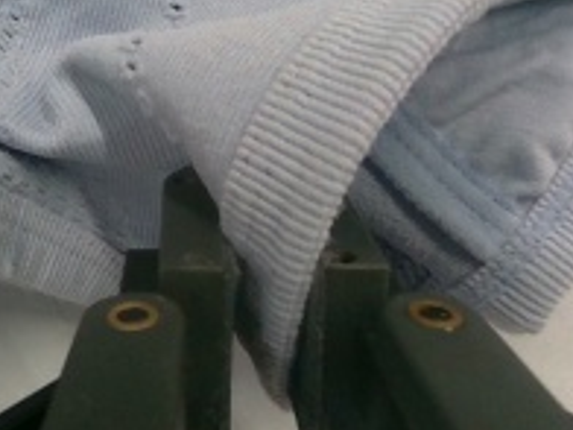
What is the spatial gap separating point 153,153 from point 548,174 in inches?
1.98

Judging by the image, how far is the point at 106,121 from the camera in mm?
81

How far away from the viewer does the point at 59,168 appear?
0.088 meters

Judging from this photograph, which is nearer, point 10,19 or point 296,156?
point 296,156

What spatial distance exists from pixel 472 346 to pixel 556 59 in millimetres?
44

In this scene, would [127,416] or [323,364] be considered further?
[323,364]

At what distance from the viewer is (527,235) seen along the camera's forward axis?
0.276 feet

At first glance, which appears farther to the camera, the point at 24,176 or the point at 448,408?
the point at 24,176

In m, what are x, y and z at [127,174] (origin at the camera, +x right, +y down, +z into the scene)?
(-0.023, -0.006, 0.088)

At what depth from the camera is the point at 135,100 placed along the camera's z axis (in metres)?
0.075

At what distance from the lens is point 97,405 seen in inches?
2.10

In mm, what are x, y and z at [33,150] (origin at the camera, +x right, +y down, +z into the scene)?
(-33, -8, 80)

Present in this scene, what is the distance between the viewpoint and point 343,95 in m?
0.057

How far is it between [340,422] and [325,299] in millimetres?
17

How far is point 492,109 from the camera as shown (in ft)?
0.285

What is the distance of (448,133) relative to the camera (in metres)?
0.086

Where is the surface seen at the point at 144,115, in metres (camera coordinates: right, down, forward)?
(-0.018, -0.012, 0.077)

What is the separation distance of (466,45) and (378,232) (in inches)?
1.17

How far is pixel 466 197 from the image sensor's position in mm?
85

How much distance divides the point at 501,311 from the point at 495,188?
1.6cm
